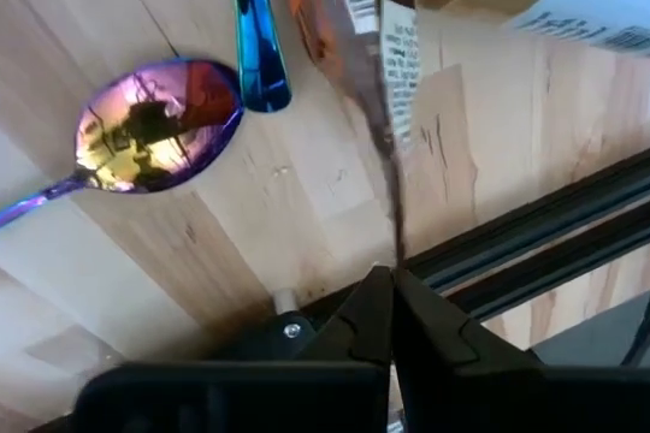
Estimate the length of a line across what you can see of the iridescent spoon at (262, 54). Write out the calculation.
Real size: about 1.5 cm
Opposite edges: (239, 57), (281, 53)
Size in pixels = sqrt((281 - 239)^2 + (57 - 53)^2) = 42 px
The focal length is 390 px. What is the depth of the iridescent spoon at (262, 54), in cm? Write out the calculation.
Distance = focal length * real size / size in pixels = 390 * 1.5 / 42 = 13.9 cm
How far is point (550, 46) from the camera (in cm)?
18.8
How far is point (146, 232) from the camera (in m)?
0.18
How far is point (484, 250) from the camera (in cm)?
24.2
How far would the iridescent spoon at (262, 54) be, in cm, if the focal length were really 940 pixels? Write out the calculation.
Distance = focal length * real size / size in pixels = 940 * 1.5 / 42 = 33.6 cm
